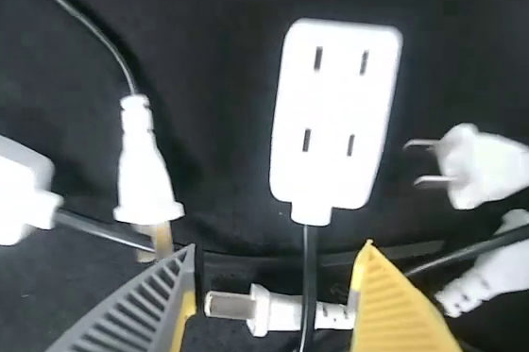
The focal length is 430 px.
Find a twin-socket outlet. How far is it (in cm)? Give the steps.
Position in the image: (333, 112)
Opposite edges: (319, 225), (345, 22)
Size in the image = sqrt((345 - 319)^2 + (225 - 22)^2) = 205 px
Physical size ≈ 5.6 cm
Depth = focal length * physical size / size in the image = 430 * 5.6 / 205 = 11.7 cm
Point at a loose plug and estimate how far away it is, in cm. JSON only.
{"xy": [265, 310], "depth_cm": 14.2}
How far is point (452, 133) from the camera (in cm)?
13.0
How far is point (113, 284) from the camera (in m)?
0.157
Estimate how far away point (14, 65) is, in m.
0.137
